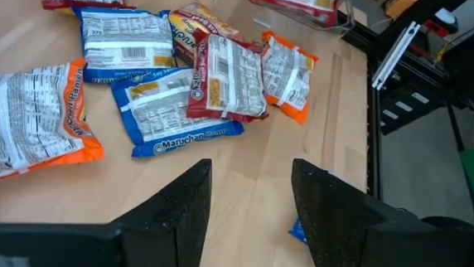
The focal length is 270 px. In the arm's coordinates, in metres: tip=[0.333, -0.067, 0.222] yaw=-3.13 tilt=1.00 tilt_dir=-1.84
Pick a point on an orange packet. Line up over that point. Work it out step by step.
Orange packet: at (288, 62)
Where the gripper would land: (150, 251)
Error right in the image ≈ 0.171 m
Error up in the image ≈ 0.291 m
Image right, in the arm's axes = (cos(yaw), sin(yaw)) = (cos(-3.13), sin(-3.13)) = (-1.000, -0.012)
Image up, in the arm's axes = (-sin(yaw), cos(yaw)) = (0.012, -1.000)
Move = error right × image right + error up × image up = 0.171 × (-1.000, -0.012) + 0.291 × (0.012, -1.000) = (-0.168, -0.293) m
Goal = tip + move = (0.333, -0.067) + (-0.168, -0.293) = (0.165, -0.360) m
Length of the move = √((-0.168)² + (-0.293)²) = 0.338 m
Already lined up (within 0.02 m)? 0.338 ≥ 0.02, so no
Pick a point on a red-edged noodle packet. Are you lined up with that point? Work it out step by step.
Red-edged noodle packet: at (226, 97)
Where the gripper would land: (150, 251)
Error right in the image ≈ 0.057 m
Error up in the image ≈ 0.177 m
Image right, in the arm's axes = (cos(yaw), sin(yaw)) = (cos(-3.13), sin(-3.13)) = (-1.000, -0.012)
Image up, in the arm's axes = (-sin(yaw), cos(yaw)) = (0.012, -1.000)
Move = error right × image right + error up × image up = 0.057 × (-1.000, -0.012) + 0.177 × (0.012, -1.000) = (-0.055, -0.178) m
Goal = tip + move = (0.333, -0.067) + (-0.055, -0.178) = (0.278, -0.245) m
Length of the move = √((-0.055)² + (-0.178)²) = 0.186 m
Lined up (within 0.02 m)? 0.186 ≥ 0.02, so no
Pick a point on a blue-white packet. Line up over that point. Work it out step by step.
Blue-white packet: at (127, 37)
Where the gripper would land: (150, 251)
Error right in the image ≈ -0.081 m
Error up in the image ≈ 0.255 m
Image right, in the arm's axes = (cos(yaw), sin(yaw)) = (cos(-3.13), sin(-3.13)) = (-1.000, -0.012)
Image up, in the arm's axes = (-sin(yaw), cos(yaw)) = (0.012, -1.000)
Move = error right × image right + error up × image up = -0.081 × (-1.000, -0.012) + 0.255 × (0.012, -1.000) = (0.084, -0.254) m
Goal = tip + move = (0.333, -0.067) + (0.084, -0.254) = (0.417, -0.321) m
Length of the move = √(0.084² + (-0.254)²) = 0.268 m
Already lined up (within 0.02 m)? 0.268 ≥ 0.02, so no
